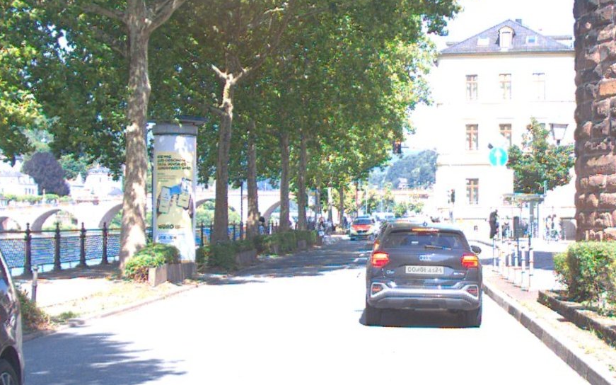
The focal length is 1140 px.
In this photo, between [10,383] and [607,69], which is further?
[607,69]

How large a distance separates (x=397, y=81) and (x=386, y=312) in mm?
40383

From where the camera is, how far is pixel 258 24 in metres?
42.6

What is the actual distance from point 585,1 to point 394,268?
13777mm

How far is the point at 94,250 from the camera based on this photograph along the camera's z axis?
3686 cm

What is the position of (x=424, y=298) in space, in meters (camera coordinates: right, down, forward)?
(1.68, 1.46, 16.44)

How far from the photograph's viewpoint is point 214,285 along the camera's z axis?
2967 centimetres

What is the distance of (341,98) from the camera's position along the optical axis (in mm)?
64537

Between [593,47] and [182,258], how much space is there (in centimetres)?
1283

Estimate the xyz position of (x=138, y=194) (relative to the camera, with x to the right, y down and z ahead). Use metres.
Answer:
(-4.14, 0.05, 28.77)

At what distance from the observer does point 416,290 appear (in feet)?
53.8

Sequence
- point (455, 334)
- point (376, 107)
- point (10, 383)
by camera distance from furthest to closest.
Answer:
point (376, 107)
point (455, 334)
point (10, 383)

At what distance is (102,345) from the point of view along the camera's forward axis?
15553mm

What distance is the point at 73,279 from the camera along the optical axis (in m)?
29.3

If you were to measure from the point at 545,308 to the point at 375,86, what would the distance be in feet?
111

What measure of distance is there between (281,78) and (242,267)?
18155 mm

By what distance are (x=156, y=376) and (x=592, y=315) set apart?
18.7 feet

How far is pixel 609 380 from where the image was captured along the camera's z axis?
34.1 ft

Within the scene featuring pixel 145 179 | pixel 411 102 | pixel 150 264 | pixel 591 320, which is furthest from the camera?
pixel 411 102

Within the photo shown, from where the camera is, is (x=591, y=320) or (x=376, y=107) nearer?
(x=591, y=320)

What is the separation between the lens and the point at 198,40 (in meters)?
39.1

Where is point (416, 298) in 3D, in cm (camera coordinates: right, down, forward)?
(157, 146, 1645)

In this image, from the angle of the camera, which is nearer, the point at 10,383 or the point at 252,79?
the point at 10,383
